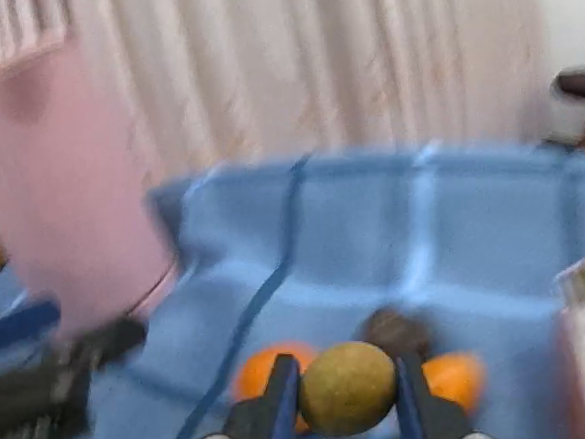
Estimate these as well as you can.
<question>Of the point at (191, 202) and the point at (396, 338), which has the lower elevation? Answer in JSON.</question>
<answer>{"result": "point at (396, 338)"}</answer>
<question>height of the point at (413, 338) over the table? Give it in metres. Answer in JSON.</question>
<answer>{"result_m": 0.016}</answer>
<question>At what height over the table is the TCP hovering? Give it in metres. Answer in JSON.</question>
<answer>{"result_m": 0.069}</answer>
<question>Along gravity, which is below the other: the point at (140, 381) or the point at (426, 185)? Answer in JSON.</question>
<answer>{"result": "point at (140, 381)"}</answer>
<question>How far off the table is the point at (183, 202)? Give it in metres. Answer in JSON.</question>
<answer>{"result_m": 0.045}</answer>
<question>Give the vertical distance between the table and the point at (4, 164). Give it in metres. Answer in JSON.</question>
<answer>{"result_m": 0.153}</answer>
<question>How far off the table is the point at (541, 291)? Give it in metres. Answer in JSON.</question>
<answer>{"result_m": 0.000}</answer>
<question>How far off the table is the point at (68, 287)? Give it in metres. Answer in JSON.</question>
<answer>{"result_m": 0.048}</answer>
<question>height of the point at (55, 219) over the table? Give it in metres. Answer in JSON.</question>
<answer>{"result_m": 0.099}</answer>
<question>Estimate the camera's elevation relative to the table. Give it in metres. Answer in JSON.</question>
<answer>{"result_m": 0.169}</answer>
